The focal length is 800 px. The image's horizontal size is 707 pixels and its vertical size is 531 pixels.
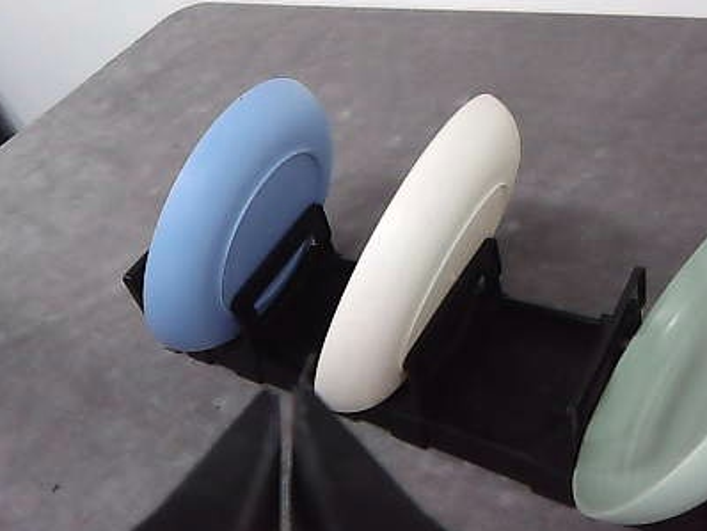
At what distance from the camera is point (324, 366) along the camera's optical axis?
40.8 centimetres

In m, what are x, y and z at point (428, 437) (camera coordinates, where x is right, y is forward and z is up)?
(0.044, 0.490, -0.102)

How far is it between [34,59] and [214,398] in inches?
45.77

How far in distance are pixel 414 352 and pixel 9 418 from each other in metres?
0.344

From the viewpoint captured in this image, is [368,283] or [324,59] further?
[324,59]

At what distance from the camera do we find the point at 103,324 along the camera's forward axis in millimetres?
657

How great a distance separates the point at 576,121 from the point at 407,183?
1.119ft

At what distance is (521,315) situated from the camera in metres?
0.537

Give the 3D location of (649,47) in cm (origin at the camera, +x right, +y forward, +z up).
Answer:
(25.8, 72.5, 19.3)

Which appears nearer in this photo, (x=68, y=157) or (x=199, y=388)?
(x=199, y=388)

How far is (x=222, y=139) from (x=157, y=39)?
26.19 inches

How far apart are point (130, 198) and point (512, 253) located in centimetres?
39.2

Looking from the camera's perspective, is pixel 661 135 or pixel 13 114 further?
pixel 13 114

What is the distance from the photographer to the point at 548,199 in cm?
62.2

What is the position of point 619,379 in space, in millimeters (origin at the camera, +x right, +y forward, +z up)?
(146, 467, -63)

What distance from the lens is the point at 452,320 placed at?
49.1 cm

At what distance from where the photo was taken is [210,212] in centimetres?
45.4

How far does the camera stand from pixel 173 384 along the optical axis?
0.587m

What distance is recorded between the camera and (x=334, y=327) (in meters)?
0.395

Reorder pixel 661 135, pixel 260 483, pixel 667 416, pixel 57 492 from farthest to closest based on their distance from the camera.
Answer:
pixel 661 135 > pixel 57 492 > pixel 667 416 > pixel 260 483

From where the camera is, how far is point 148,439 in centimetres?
55.3

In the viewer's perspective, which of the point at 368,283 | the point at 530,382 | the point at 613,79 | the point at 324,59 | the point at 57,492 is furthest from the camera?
the point at 324,59

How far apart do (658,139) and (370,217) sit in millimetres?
227
